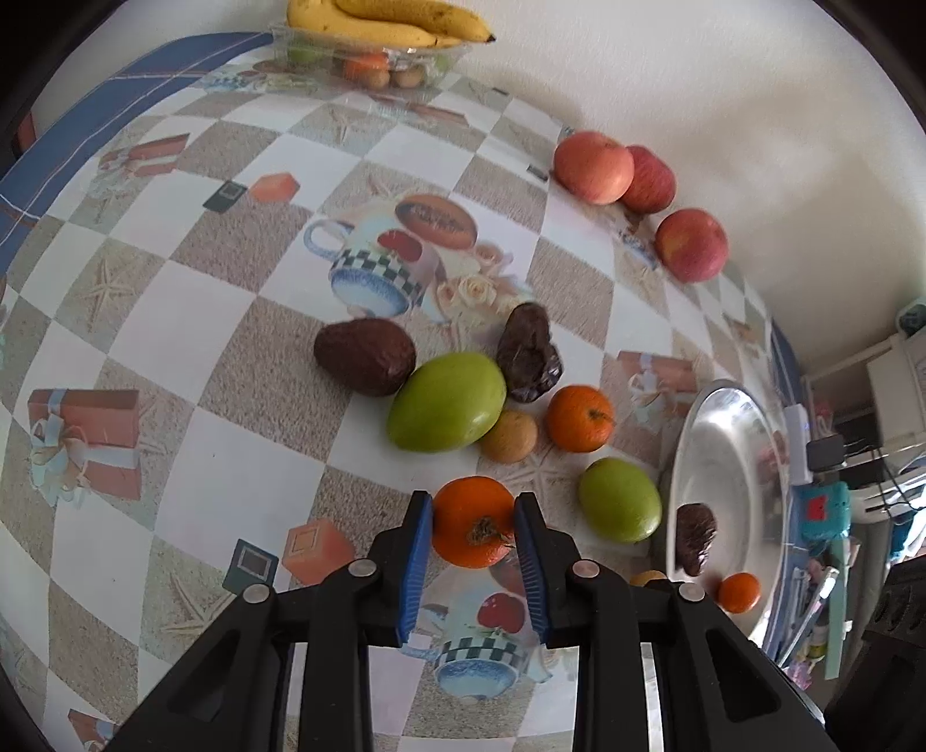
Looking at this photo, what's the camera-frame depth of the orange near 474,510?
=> 12.9cm
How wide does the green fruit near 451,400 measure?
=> 5.2cm
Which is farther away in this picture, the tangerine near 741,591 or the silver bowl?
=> The silver bowl
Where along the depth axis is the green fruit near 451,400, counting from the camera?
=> 14.1cm
